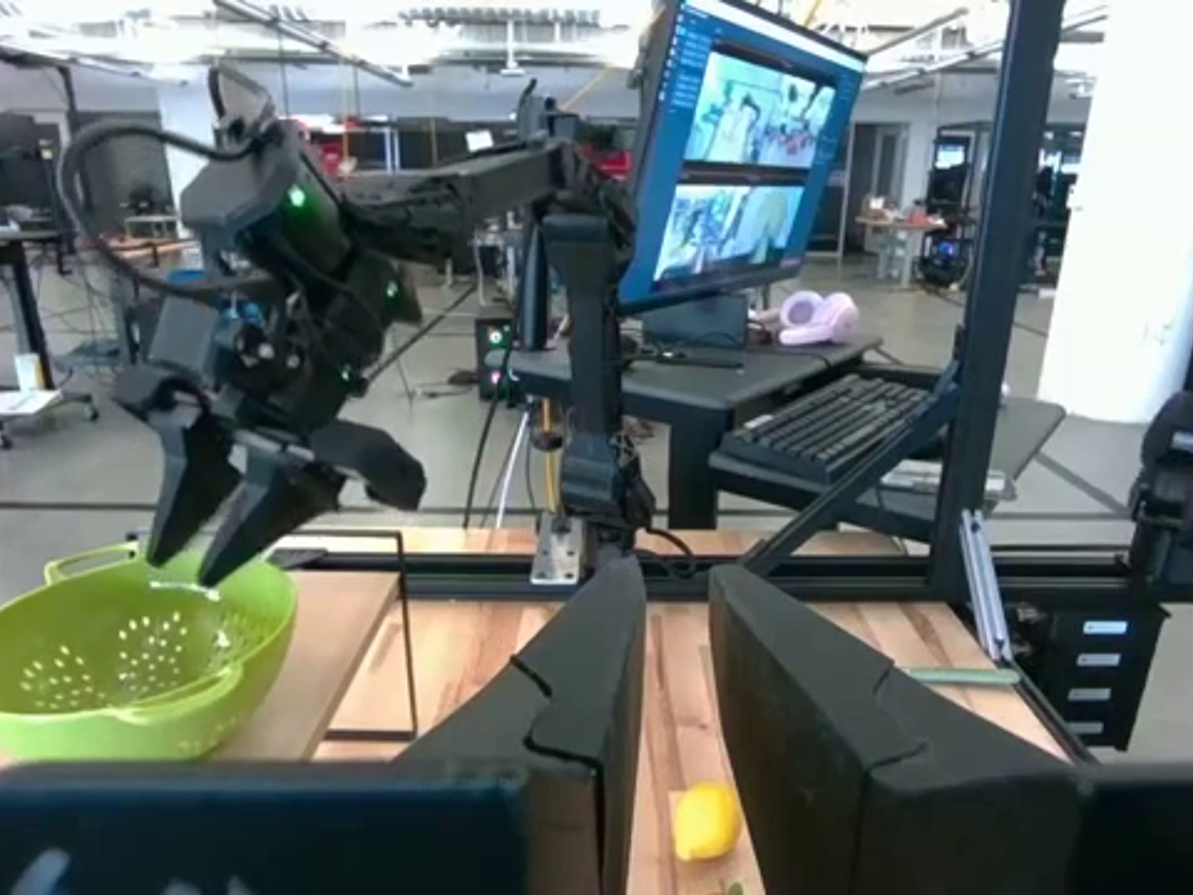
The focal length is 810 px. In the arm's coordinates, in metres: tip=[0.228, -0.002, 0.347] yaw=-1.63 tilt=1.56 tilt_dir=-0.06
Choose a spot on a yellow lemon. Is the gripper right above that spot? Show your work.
Yellow lemon: pixel (709, 809)
Where the gripper would land: below the image
Gap right in the image: about 0.051 m
Gap up in the image: about 0.263 m
Image right, in the arm's axes = (cos(yaw), sin(yaw)) = (cos(-1.63), sin(-1.63)) = (-0.059, -0.998)
Image up, in the arm's axes = (-sin(yaw), cos(yaw)) = (0.998, -0.059)
Move = gap right * image right + gap up * image up = 0.051 * (-0.059, -0.998) + 0.263 * (0.998, -0.059) = (0.259, -0.066) m
New position = tip + move = (0.228, -0.002) + (0.259, -0.066) = (0.487, -0.068) m
Length of the move = sqrt(0.259^2 + (-0.066)^2) = 0.267 m
Lined up (within 0.02 m)? 0.267 >= 0.02, so no
